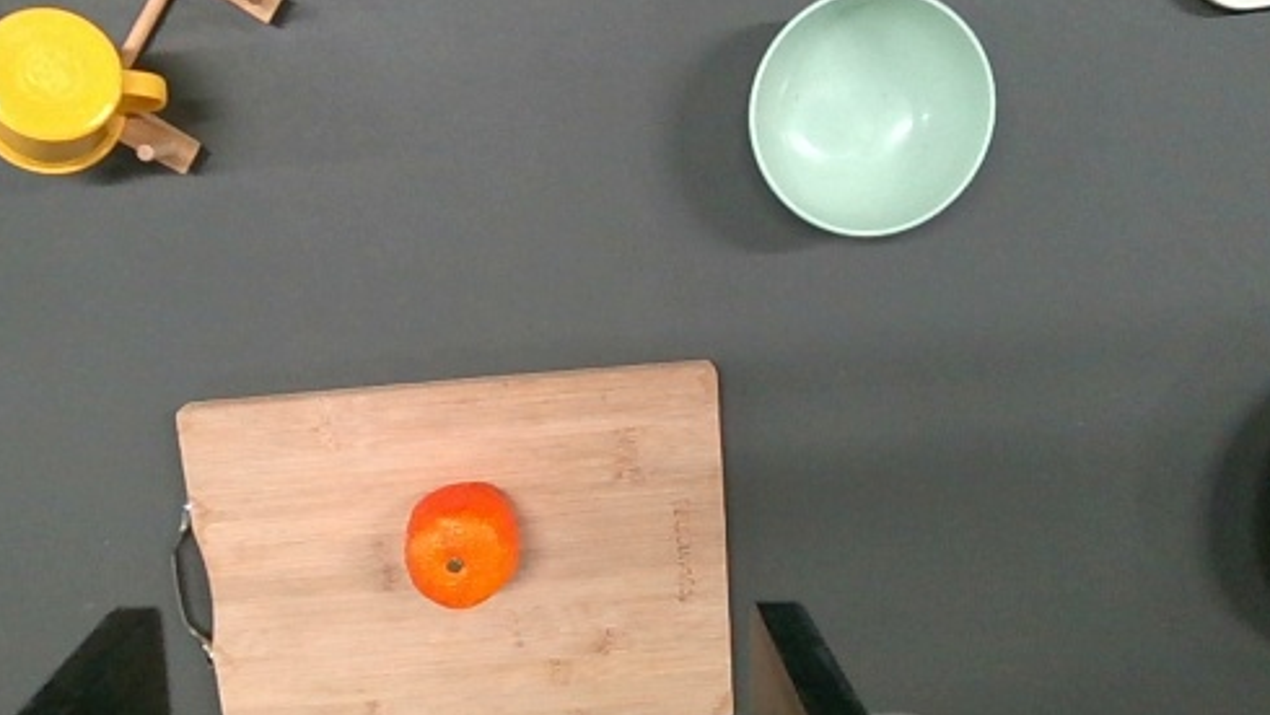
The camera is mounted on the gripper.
(1) To back away from the yellow cup, should the gripper move toward the right or left side of the image?
Solution: Right.
(2) From the camera's view, is the claim 'the yellow cup is not left of the orange at (462, 545)' mistaken?
Solution: Yes.
(3) A hand reaching in from which edge of the photo is less likely to knock the pale green bowl at (872, 99), right or left?
Solution: Left.
(4) If this photo were flipped upside down, would the orange at (462, 545) appear above the yellow cup?
Solution: Yes.
